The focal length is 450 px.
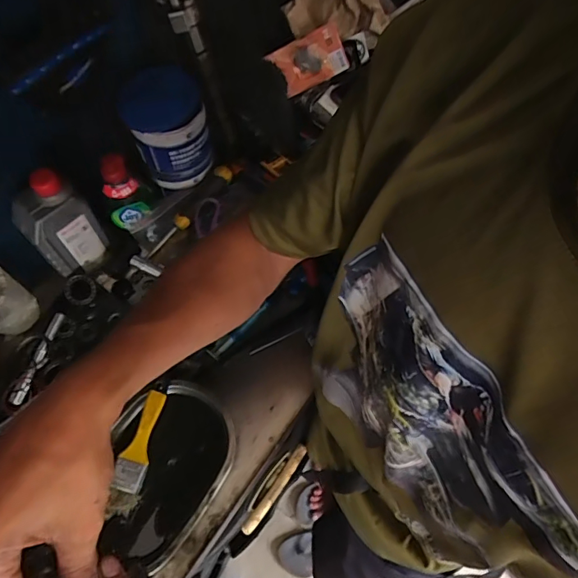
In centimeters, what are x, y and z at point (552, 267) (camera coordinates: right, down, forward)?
(11.5, -0.9, 19.5)

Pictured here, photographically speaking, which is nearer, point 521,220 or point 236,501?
point 521,220

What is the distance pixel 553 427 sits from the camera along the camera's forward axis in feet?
0.690

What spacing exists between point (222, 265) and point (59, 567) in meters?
0.233

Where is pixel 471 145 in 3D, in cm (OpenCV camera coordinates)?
(9.2, -7.3, 22.6)

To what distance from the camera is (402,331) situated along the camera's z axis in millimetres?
287

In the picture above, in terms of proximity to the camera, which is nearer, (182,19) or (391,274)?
(391,274)

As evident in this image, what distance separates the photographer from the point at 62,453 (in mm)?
260

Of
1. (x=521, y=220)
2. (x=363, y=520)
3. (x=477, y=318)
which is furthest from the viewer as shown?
(x=363, y=520)

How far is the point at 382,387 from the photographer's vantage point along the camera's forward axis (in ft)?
1.099

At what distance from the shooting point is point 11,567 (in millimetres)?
247

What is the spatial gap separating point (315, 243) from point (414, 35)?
162mm

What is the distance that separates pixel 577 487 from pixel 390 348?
0.434ft

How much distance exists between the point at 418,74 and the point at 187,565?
535 millimetres

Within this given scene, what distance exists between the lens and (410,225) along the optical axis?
0.872ft

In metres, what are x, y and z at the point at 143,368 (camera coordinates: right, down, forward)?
(-0.101, 0.056, 0.311)

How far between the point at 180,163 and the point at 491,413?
0.506 meters

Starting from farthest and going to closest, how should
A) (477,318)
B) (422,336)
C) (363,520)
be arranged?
(363,520) → (422,336) → (477,318)

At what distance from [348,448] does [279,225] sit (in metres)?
0.281

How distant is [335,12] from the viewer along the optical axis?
28.30 inches

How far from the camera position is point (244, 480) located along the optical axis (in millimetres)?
543

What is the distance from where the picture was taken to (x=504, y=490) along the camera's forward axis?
0.248 metres

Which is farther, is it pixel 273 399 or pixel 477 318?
pixel 273 399
